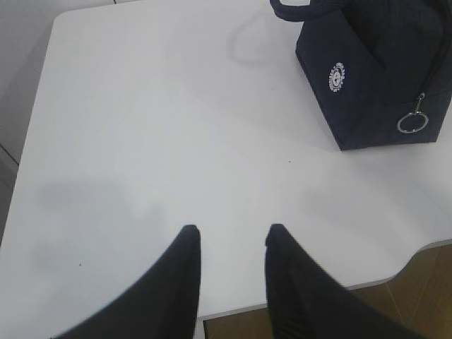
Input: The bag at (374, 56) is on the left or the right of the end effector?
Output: right
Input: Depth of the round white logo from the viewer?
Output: 43.8 cm
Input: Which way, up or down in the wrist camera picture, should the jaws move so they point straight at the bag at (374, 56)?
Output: up
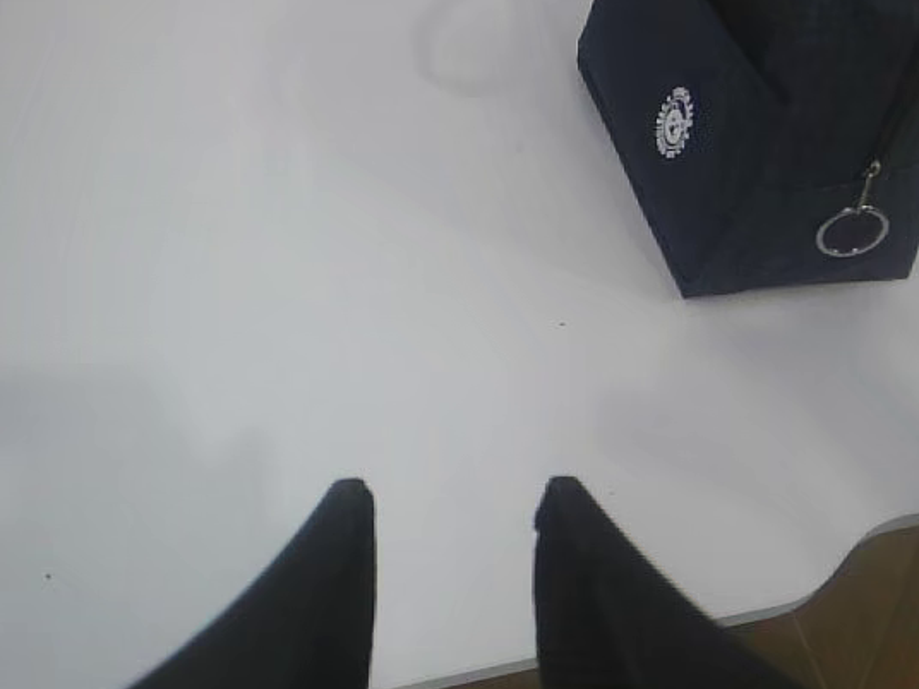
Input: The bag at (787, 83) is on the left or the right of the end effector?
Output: right
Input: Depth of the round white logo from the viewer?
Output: 43.7 cm
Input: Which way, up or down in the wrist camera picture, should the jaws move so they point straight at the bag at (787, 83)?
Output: up
